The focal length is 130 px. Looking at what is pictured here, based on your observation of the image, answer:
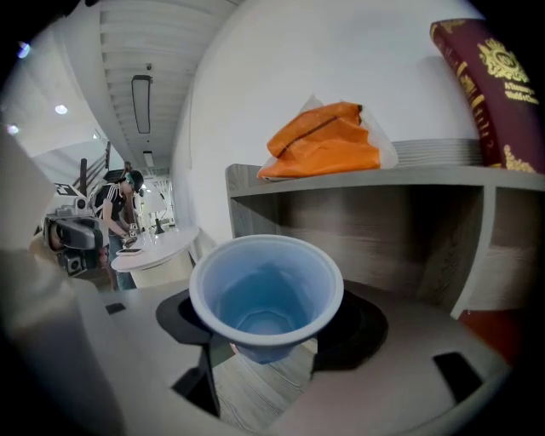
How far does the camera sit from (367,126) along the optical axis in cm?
8.4

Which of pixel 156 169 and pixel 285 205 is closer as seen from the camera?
pixel 285 205

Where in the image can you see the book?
(484,85)

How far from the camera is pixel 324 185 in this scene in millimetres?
103

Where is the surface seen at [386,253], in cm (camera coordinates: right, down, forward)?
(19.0, 6.4, 16.7)

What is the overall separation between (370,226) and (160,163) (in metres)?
5.782

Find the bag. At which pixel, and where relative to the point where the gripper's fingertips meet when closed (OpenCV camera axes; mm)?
(328, 141), offset (70, -135, 19)

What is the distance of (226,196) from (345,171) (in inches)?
21.11

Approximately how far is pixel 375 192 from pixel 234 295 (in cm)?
23.6

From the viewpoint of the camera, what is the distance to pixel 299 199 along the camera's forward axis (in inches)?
11.12

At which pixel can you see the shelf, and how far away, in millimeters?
(358, 180), 84 millimeters

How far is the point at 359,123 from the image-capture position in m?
0.090

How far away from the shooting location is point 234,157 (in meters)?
0.456

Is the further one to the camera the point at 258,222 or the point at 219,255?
the point at 258,222

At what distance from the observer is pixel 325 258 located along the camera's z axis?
7.9 centimetres

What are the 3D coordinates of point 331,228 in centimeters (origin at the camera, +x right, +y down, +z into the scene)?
(11.8, 2.7, 23.8)

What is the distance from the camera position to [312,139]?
138 mm

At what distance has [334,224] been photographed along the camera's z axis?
0.764 feet

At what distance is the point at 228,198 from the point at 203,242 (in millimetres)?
978

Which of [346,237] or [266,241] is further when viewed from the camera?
[346,237]

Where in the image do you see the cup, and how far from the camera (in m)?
[265,293], 0.102 m
